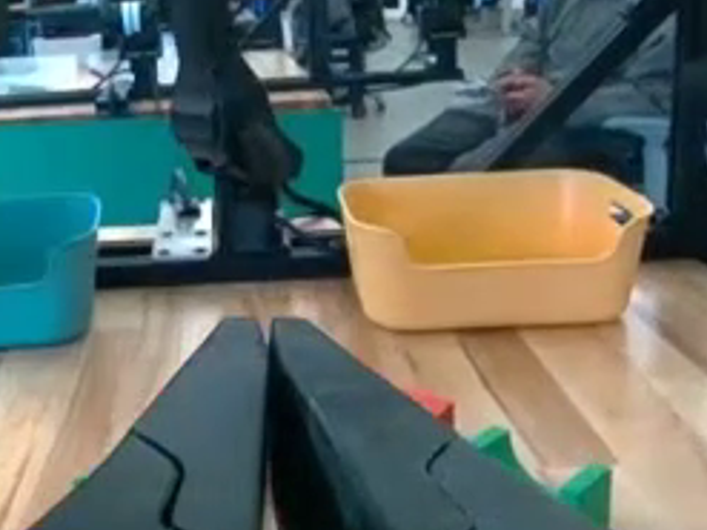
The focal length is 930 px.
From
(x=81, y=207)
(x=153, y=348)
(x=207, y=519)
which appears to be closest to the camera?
(x=207, y=519)

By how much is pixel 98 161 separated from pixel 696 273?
1.12m

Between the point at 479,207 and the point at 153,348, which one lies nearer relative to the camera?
the point at 153,348

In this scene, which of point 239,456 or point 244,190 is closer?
point 239,456

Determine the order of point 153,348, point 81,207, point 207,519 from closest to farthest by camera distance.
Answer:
point 207,519
point 153,348
point 81,207

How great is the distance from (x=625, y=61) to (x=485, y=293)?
0.24 metres

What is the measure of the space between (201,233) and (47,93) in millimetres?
1104

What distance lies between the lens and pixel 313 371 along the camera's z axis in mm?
91

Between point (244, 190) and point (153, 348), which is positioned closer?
point (153, 348)

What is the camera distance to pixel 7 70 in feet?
6.44

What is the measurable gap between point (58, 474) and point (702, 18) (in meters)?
0.60

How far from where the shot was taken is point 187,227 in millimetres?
837

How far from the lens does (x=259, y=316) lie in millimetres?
701

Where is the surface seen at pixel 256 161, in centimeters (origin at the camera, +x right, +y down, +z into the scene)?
(-7.9, -8.3, 73.9)

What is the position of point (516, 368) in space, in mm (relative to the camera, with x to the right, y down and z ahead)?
(98, 63, 612)

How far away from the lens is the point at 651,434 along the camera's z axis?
1.756 ft

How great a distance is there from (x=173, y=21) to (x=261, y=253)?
0.20 meters

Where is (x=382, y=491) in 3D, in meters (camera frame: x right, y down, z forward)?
(0.002, 0.016, 0.069)

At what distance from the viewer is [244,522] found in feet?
0.20

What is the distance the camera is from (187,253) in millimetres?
775

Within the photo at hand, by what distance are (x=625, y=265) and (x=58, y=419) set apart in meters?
0.38

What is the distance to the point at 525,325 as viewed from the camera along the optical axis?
673 mm

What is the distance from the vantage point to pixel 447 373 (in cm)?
60.3
